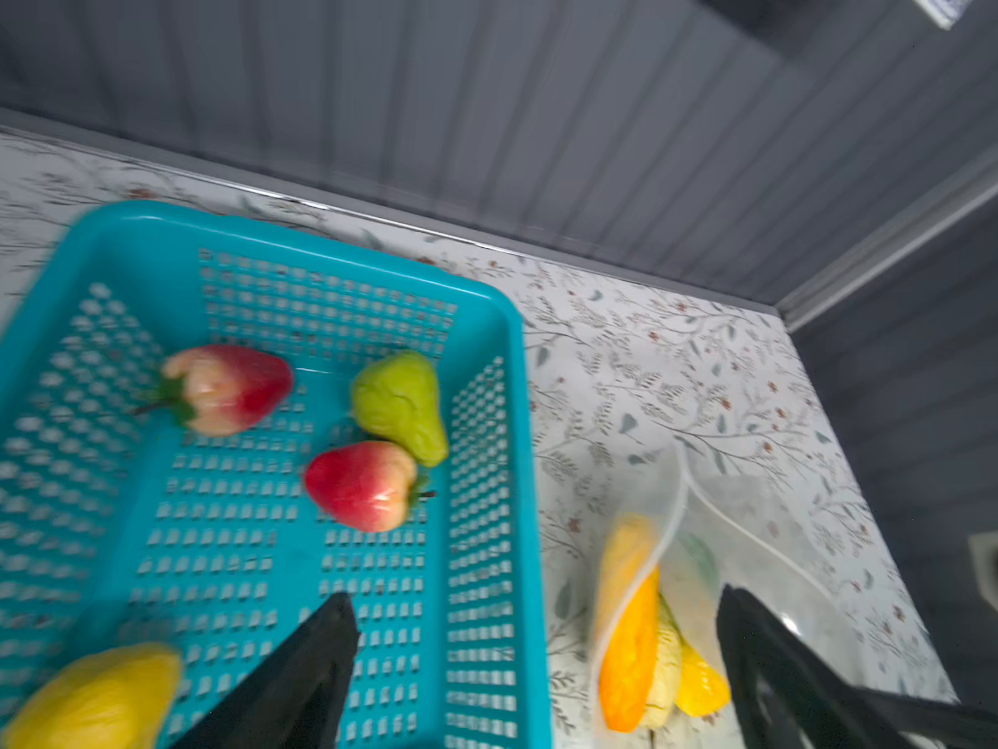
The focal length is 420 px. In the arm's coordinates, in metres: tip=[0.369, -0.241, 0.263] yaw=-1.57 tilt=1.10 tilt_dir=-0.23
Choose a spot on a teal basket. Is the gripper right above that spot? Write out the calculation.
Teal basket: pixel (120, 532)
Where the gripper would land: (379, 657)
Offset right in the picture: about -0.160 m
Offset up in the picture: about 0.058 m
Picture right, in the arm's axes = (cos(yaw), sin(yaw)) = (cos(-1.57), sin(-1.57)) = (0.001, -1.000)
Picture up, in the arm's axes = (-sin(yaw), cos(yaw)) = (1.000, 0.001)
Move = offset right * picture right + offset up * picture up = -0.160 * (0.001, -1.000) + 0.058 * (1.000, 0.001) = (0.058, 0.160) m
Target = tip + move = (0.369, -0.241) + (0.058, 0.160) = (0.427, -0.081) m
Distance to move = sqrt(0.058^2 + 0.160^2) = 0.170 m
Lined up (within 0.02 m)? 0.170 >= 0.02, so no
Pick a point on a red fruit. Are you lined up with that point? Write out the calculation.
Red fruit: pixel (360, 477)
Where the gripper would land: (379, 657)
Offset right in the picture: about -0.037 m
Offset up in the picture: about 0.095 m
Picture right, in the arm's axes = (cos(yaw), sin(yaw)) = (cos(-1.57), sin(-1.57)) = (0.001, -1.000)
Picture up, in the arm's axes = (-sin(yaw), cos(yaw)) = (1.000, 0.001)
Move = offset right * picture right + offset up * picture up = -0.037 * (0.001, -1.000) + 0.095 * (1.000, 0.001) = (0.095, 0.037) m
Target = tip + move = (0.369, -0.241) + (0.095, 0.037) = (0.464, -0.204) m
Distance to move = sqrt(0.095^2 + 0.037^2) = 0.102 m
Lined up (within 0.02 m)? 0.102 >= 0.02, so no
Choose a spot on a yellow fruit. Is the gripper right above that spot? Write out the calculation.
Yellow fruit: pixel (103, 706)
Where the gripper would land: (379, 657)
Offset right in the picture: about -0.121 m
Offset up in the picture: about -0.019 m
Picture right, in the arm's axes = (cos(yaw), sin(yaw)) = (cos(-1.57), sin(-1.57)) = (0.001, -1.000)
Picture up, in the arm's axes = (-sin(yaw), cos(yaw)) = (1.000, 0.001)
Move = offset right * picture right + offset up * picture up = -0.121 * (0.001, -1.000) + (-0.019) * (1.000, 0.001) = (-0.019, 0.121) m
Target = tip + move = (0.369, -0.241) + (-0.019, 0.121) = (0.350, -0.120) m
Distance to move = sqrt((-0.019)^2 + 0.121^2) = 0.122 m
Lined up (within 0.02 m)? 0.122 >= 0.02, so no
